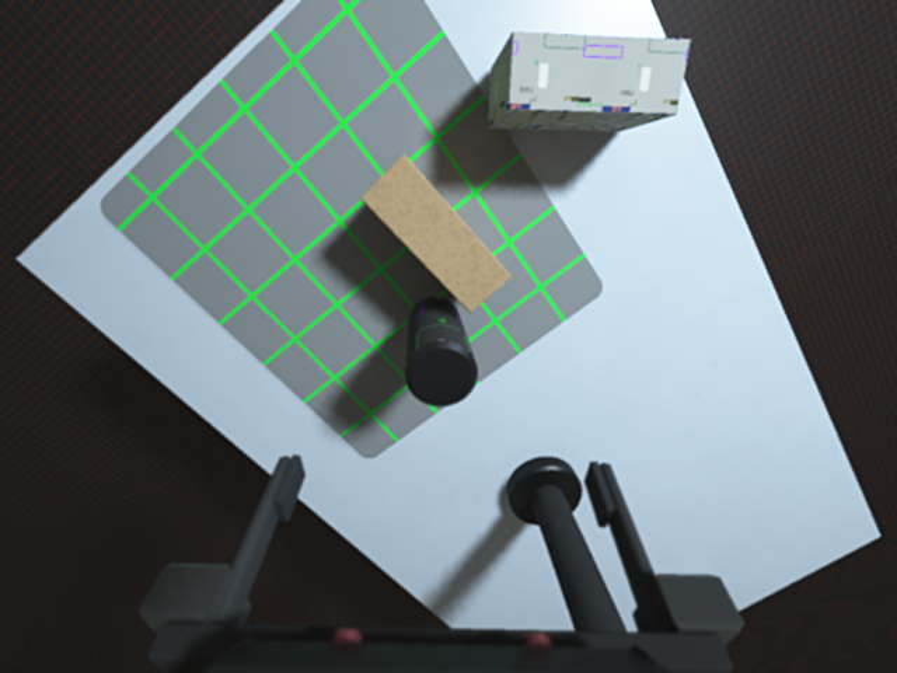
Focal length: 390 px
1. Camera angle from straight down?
20 deg
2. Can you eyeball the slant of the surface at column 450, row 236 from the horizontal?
0 deg
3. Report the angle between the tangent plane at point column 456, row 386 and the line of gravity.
90 deg
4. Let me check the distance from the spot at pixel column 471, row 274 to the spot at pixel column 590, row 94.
14.8 cm
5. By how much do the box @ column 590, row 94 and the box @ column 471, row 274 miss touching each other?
7.2 cm
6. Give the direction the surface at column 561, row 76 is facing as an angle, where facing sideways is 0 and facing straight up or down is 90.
90 deg
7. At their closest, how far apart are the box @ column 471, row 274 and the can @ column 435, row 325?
1.4 cm
